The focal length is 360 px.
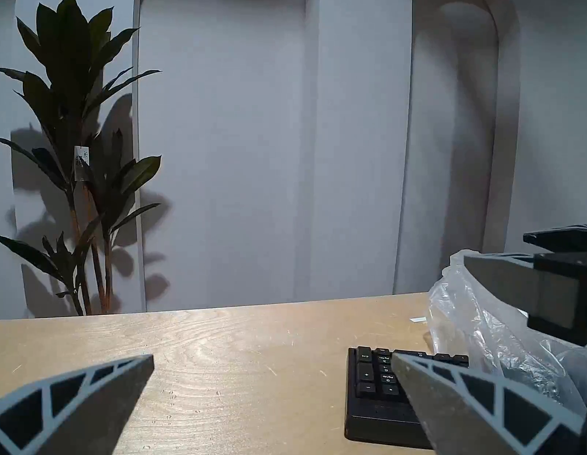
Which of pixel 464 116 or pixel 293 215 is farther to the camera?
pixel 464 116

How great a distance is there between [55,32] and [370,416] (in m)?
1.339

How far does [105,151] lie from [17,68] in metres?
0.518

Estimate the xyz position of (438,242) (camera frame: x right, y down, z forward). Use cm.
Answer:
(89.9, 8.5, 219.2)

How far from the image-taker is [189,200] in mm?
1719

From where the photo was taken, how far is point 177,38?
62.83 inches

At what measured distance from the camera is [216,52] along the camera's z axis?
1.656 meters

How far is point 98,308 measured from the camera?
1.439 meters

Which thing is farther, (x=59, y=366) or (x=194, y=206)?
(x=194, y=206)

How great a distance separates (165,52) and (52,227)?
92.4cm

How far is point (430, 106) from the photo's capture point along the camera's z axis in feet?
6.703

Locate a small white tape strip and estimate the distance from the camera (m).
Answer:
(416, 319), 0.502 m

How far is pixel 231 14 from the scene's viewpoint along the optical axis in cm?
165.1

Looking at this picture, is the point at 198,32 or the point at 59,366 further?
the point at 198,32

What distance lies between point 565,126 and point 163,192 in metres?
2.476

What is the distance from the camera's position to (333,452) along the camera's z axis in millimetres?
244

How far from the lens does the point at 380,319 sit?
1.630 ft

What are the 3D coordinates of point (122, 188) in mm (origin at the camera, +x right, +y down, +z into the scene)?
(-691, -167, 1400)
